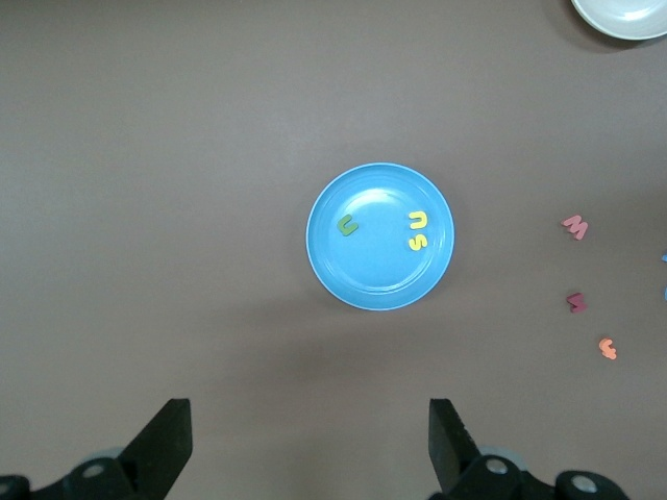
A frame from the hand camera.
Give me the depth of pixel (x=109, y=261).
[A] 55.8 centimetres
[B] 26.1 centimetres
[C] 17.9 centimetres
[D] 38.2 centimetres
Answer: A
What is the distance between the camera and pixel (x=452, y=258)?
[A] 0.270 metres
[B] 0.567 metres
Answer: B
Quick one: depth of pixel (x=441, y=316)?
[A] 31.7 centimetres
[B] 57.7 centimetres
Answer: B
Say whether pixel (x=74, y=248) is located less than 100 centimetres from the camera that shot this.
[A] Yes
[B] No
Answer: A
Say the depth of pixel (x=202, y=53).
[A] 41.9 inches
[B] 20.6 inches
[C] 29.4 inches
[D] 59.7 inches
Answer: B
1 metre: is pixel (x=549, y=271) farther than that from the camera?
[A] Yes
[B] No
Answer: B
